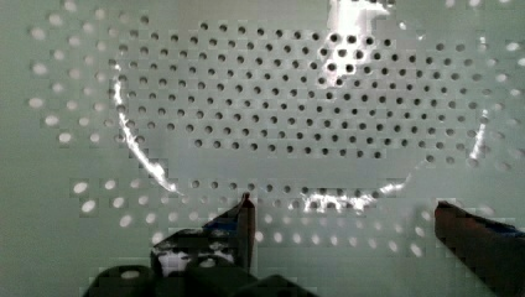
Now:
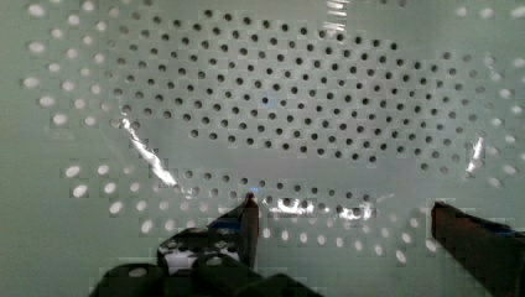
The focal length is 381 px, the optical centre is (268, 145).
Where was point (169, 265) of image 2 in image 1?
on the gripper
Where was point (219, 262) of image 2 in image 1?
on the gripper
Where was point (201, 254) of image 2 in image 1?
on the gripper
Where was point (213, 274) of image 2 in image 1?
on the gripper
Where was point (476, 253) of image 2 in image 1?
on the gripper
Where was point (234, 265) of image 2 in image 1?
on the gripper
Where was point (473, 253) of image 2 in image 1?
on the gripper
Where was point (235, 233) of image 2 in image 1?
on the gripper
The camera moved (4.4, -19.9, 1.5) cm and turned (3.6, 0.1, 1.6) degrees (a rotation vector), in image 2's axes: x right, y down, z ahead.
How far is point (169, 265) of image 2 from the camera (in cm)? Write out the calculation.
Same point in image 1: it moves with the camera, so can't triangulate
Depth ≈ 10.7 cm
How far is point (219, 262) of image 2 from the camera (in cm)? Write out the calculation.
Same point in image 1: it moves with the camera, so can't triangulate
Depth ≈ 10.3 cm
